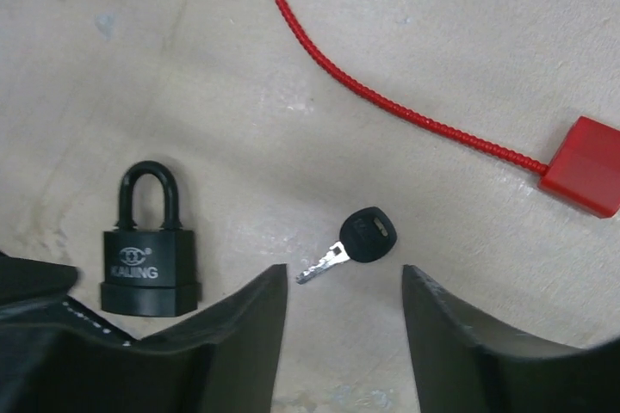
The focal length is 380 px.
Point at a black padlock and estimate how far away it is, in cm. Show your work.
Pixel: (148, 288)
Endpoints: (150, 161), (150, 316)
Size in the image = 316 - 161 = 155 px
Actual size: about 8.8 cm
Depth = focal length * actual size / size in the image = 380 * 8.8 / 155 = 21.6 cm
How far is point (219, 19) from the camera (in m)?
0.21
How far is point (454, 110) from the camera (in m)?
0.18
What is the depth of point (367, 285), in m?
0.20
